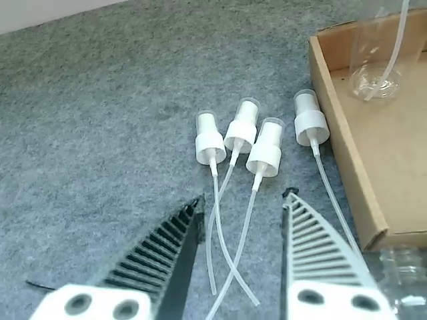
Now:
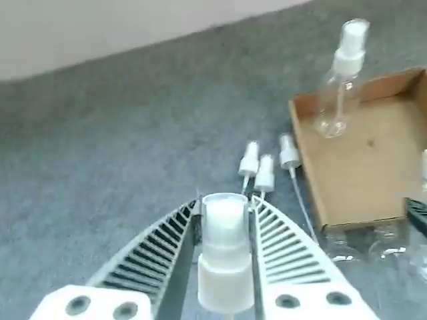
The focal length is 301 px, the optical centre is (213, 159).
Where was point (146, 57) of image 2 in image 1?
[121, 12]
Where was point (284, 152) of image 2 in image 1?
[302, 116]
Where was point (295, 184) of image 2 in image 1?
[320, 166]
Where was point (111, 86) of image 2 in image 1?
[72, 45]
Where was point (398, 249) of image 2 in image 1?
out of view
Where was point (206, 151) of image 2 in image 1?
[184, 120]
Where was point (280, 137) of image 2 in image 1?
[295, 97]
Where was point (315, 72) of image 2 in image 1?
[347, 17]
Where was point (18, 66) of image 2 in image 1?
out of view
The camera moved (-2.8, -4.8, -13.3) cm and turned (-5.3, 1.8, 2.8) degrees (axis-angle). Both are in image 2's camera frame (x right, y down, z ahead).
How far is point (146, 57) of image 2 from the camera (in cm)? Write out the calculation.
Same point in image 1: (121, 12)
Lens distortion: small
Without the rotation = (121, 12) rotated by (5.3, -1.8, -2.8) degrees = (97, -21)
Parallax in y = -21 - 57 = -78 px
Pixels from centre = -21 - 159 = -180 px
Depth = (focal length · move down - pixels from centre · move ahead) / parallax = (301 · (-4.8) - (-180) · (-13.3)) / (-78) = (-1444.8 - 2394) / (-78) = -3838.8 / (-78) = 49.2 cm
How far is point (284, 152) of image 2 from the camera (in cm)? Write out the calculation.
Same point in image 1: (302, 116)
Lens distortion: small
Without the rotation = (302, 116) rotated by (5.3, -1.8, -2.8) degrees = (290, 83)
Parallax in y = 83 - 152 = -69 px
Pixels from centre = 83 - 159 = -76 px
Depth = (focal length · move down - pixels from centre · move ahead) / parallax = (301 · (-4.8) - (-76) · (-13.3)) / (-69) = (-1444.8 - 1010.8) / (-69) = -2455.6 / (-69) = 35.6 cm
